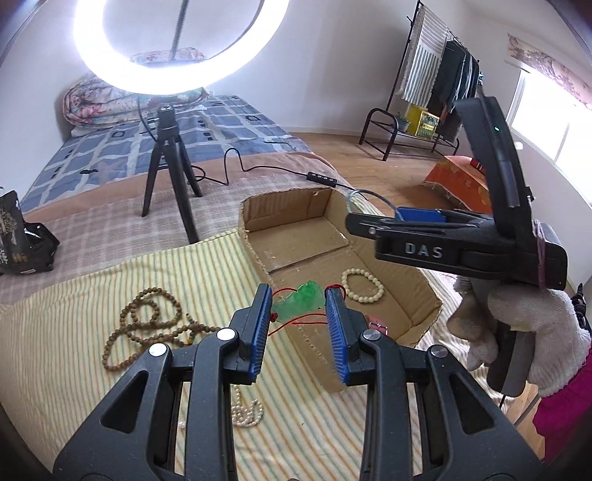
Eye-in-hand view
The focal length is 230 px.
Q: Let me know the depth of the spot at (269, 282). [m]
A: 0.23 m
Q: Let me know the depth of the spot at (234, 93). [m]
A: 1.33 m
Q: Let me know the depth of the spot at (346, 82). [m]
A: 1.63 m
